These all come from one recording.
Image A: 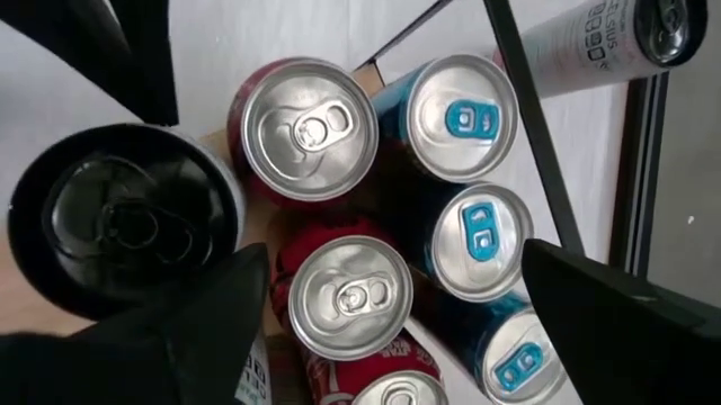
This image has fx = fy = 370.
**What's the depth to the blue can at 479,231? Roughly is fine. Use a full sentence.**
Judging by eye, the blue can at 479,231 is 16 centimeters from the camera.

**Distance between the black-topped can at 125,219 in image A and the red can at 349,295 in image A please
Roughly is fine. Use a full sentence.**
Taking depth into account, the black-topped can at 125,219 in image A and the red can at 349,295 in image A are 9 centimeters apart.

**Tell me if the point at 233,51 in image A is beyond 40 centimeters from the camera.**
no

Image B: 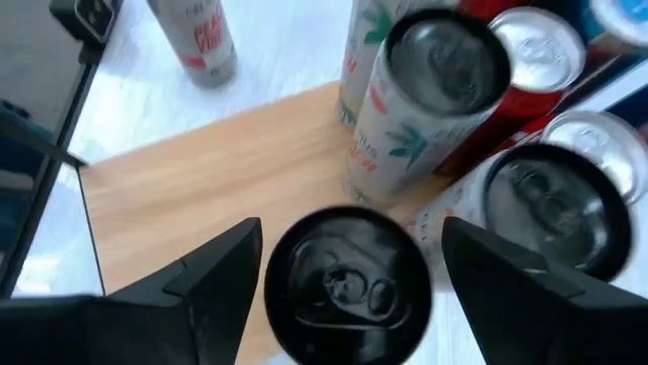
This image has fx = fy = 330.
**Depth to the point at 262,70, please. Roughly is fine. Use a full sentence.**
The camera sees the point at 262,70 at a depth of 37 centimeters.

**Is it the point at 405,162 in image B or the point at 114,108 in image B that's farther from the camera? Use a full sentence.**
Of the point at 405,162 in image B and the point at 114,108 in image B, the more remote from the camera is the point at 114,108 in image B.

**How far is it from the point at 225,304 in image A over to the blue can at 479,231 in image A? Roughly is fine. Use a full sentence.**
The direct distance between the point at 225,304 in image A and the blue can at 479,231 in image A works out to 11 centimeters.

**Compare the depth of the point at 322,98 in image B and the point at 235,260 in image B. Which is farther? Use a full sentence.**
As for the point at 322,98 in image B and the point at 235,260 in image B, the farther away is the point at 322,98 in image B.

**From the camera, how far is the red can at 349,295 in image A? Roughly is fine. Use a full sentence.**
The depth of the red can at 349,295 in image A is 15 centimeters.

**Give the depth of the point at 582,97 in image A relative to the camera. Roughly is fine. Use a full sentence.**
The distance between the lens and the point at 582,97 in image A is 38 centimeters.

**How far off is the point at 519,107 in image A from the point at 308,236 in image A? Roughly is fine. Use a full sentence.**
The estimated distance from the point at 519,107 in image A to the point at 308,236 in image A is 11 centimeters.

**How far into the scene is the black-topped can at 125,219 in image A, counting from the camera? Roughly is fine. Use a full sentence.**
Seen from the camera, the black-topped can at 125,219 in image A lies at a depth of 10 centimeters.

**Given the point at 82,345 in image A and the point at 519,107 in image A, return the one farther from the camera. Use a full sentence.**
Of the point at 82,345 in image A and the point at 519,107 in image A, the one with the larger depth is the point at 519,107 in image A.

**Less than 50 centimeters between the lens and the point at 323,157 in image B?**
yes

